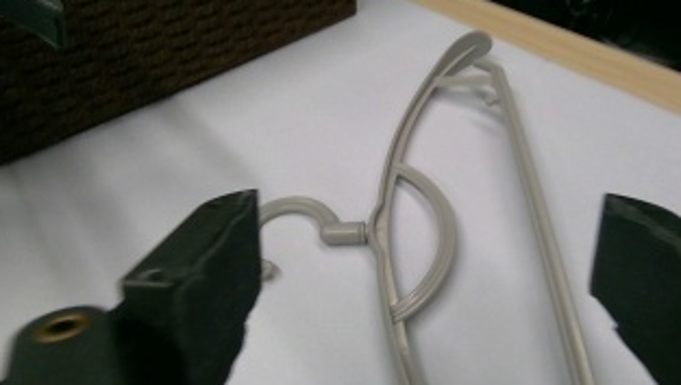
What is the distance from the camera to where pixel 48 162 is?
383 mm

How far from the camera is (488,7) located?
1.725ft

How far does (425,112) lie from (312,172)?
10.7cm

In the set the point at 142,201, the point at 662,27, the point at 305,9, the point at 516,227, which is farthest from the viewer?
the point at 662,27

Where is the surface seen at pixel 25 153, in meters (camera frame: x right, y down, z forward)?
(-0.242, -0.031, 0.384)

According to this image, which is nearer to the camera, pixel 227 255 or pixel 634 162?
pixel 227 255

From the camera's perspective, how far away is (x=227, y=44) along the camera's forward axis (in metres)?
0.429

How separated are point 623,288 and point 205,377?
0.248ft

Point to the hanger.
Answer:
[388, 216]

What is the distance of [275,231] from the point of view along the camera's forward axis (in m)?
0.308

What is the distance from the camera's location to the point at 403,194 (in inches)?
12.47

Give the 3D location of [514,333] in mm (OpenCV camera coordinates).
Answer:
(91, 74, 241)

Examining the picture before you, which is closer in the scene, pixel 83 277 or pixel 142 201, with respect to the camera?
pixel 83 277

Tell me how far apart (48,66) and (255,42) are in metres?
0.165

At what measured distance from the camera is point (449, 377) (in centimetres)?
23.0

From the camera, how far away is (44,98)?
14.46 inches

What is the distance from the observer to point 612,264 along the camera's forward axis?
89 millimetres

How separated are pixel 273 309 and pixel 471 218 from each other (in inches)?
5.22
